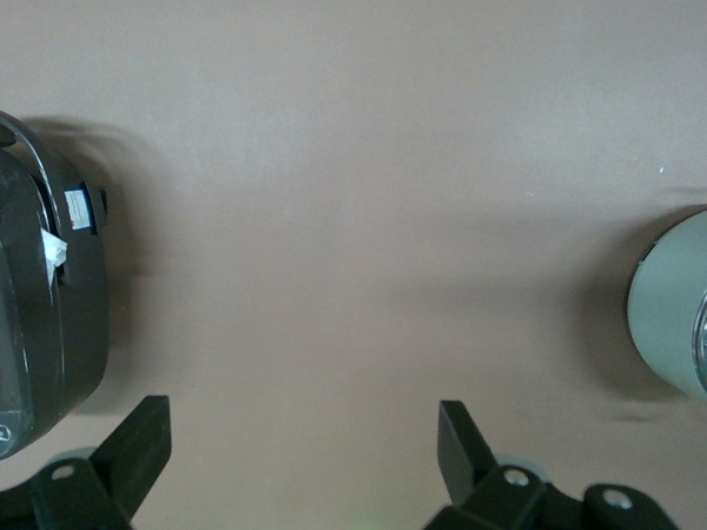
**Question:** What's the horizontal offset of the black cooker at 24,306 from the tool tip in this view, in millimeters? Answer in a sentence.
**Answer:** Seen from the wrist camera, the black cooker at 24,306 is offset from the fingertips by 298 millimeters left.

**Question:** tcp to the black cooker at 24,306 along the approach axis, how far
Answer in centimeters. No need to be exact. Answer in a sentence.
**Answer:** Along the tool axis, the black cooker at 24,306 sits beyond the tool tip by 29 centimeters.

